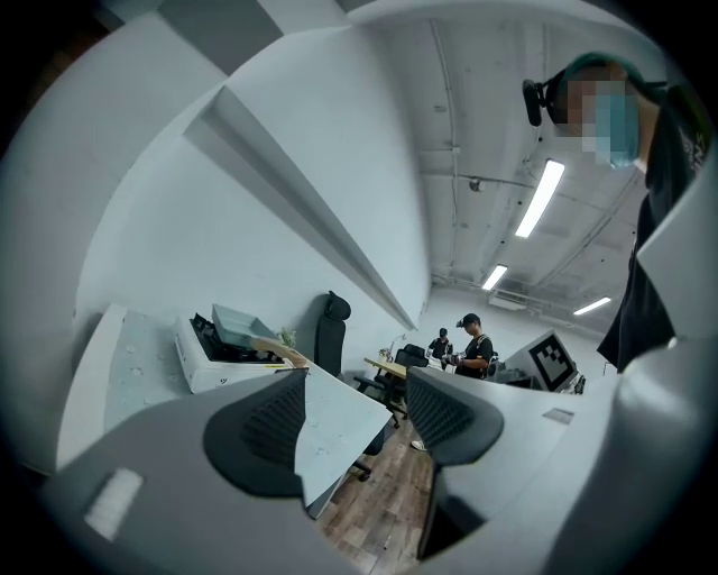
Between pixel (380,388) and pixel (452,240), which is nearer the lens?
Pixel (380,388)
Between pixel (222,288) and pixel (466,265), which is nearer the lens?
Pixel (222,288)
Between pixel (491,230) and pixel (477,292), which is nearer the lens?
Pixel (491,230)
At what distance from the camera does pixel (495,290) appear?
3.53 m
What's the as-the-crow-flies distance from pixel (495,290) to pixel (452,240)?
1.99 m
